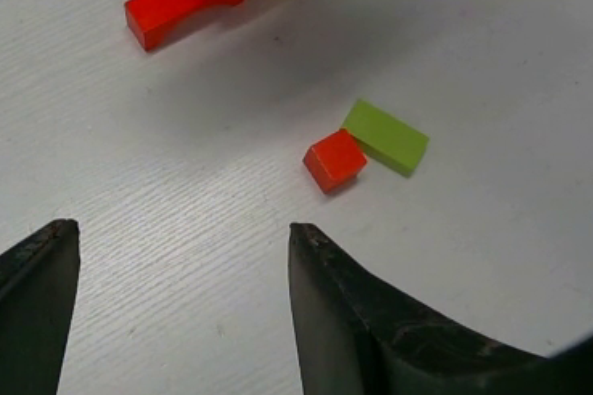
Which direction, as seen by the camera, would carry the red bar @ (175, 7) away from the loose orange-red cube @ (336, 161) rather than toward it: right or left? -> Left
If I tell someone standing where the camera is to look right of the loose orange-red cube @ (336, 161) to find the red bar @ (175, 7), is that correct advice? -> No
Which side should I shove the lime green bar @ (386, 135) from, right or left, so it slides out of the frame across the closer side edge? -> Left
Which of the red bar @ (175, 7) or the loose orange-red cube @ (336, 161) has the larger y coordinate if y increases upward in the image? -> The red bar
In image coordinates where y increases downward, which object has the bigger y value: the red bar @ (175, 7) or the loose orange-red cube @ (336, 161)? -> The loose orange-red cube
